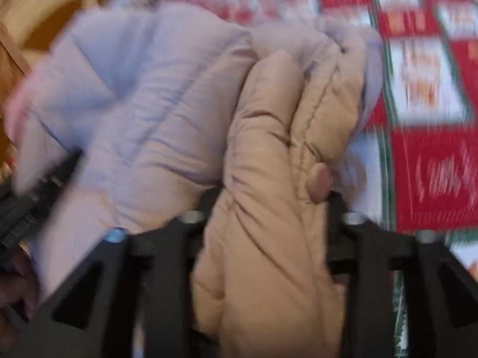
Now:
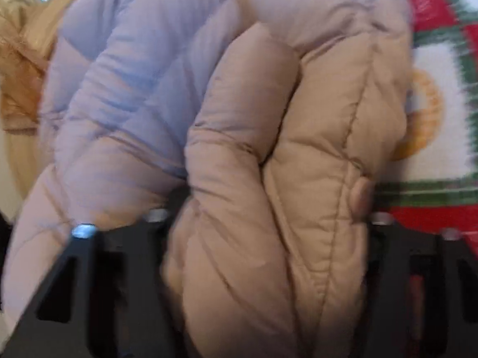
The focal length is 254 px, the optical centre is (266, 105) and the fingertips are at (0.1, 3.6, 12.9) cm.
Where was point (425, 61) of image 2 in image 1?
[359, 151]
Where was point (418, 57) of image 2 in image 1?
[355, 147]
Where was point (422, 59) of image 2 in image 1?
[358, 149]
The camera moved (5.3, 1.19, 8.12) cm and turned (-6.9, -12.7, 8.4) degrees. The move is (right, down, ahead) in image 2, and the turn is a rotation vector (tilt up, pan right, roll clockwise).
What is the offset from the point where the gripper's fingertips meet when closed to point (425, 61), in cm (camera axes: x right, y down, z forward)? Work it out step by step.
Same point in image 1: (359, 151)
Lens distortion: too large to triangulate
Estimated depth ≈ 11.7 cm
Right of the camera ≈ 8.7 cm
Down from the camera ≈ -2.4 cm
From the fingertips = (right, down, depth) - fingertips = (8.7, -2.4, 11.7) - (0.1, 3.6, 12.9) = (8.6, -6.0, -1.2) cm
Between the fingers? no
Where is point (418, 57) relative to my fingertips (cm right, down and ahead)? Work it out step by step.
Same point in image 1: (355, 147)
Lens distortion: too large to triangulate
Estimated depth ≈ 12.2 cm
Right of the camera ≈ 8.6 cm
Down from the camera ≈ -2.7 cm
From the fingertips = (right, down, depth) - fingertips = (8.6, -2.7, 12.2) - (0.1, 3.6, 12.9) = (8.5, -6.3, -0.7) cm
Between the fingers? no
